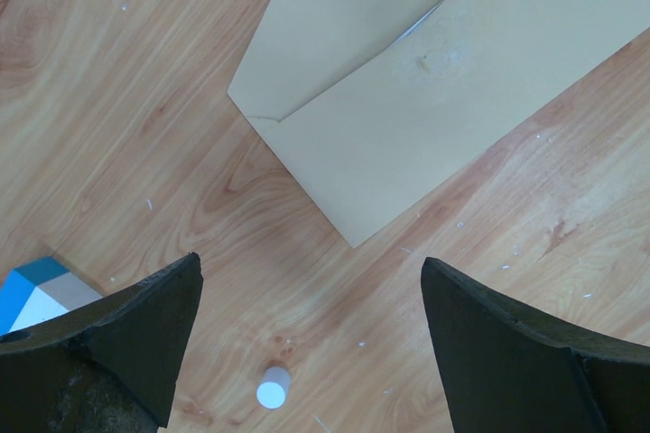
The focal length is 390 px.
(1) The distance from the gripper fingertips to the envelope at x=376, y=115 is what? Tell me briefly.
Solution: 126 mm from the fingertips.
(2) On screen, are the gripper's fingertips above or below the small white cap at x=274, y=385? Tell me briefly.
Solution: In the photo, the gripper's fingertips are above the small white cap at x=274, y=385.
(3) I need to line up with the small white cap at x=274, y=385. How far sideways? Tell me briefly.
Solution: Roughly 25 mm left for the small white cap at x=274, y=385.
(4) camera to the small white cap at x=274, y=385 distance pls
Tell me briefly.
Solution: Maybe 260 mm.
